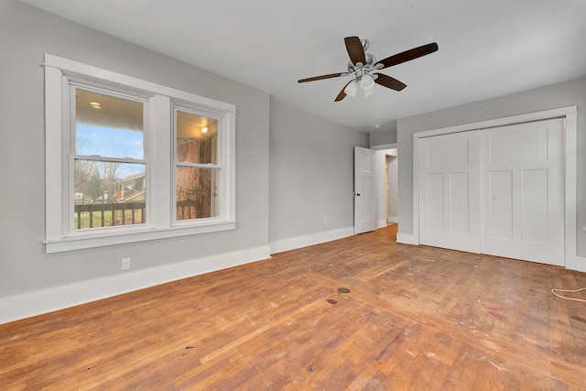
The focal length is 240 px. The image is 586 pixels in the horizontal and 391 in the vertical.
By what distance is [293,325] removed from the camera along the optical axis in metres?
1.87

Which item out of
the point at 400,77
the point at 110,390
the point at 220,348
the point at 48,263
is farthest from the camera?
the point at 400,77

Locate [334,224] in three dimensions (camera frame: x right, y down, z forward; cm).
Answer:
(91, 64, 517)

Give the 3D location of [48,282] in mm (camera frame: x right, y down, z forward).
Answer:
(-2145, 762, 2076)

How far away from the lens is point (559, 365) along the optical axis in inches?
57.0

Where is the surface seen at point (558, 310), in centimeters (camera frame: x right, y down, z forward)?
(235, 102, 210)

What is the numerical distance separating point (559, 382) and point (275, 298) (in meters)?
1.95

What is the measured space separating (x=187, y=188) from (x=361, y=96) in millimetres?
2868

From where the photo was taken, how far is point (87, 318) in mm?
1979

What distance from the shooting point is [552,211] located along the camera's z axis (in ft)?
11.0

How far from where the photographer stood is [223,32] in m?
2.30

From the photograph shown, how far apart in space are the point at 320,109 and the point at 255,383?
4121 mm

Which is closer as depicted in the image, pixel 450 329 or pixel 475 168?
pixel 450 329

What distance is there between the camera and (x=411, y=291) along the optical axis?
8.16ft

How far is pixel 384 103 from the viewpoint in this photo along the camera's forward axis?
13.2 feet

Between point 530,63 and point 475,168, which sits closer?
point 530,63

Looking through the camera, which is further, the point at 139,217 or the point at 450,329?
the point at 139,217

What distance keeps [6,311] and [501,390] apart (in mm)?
3474

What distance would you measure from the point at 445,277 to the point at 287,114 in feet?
11.2

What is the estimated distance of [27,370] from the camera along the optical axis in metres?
1.41

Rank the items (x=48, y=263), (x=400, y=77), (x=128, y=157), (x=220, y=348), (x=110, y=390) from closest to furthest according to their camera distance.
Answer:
(x=110, y=390) < (x=220, y=348) < (x=48, y=263) < (x=128, y=157) < (x=400, y=77)

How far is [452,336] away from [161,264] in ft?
9.32

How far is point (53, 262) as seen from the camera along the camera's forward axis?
2.10 m
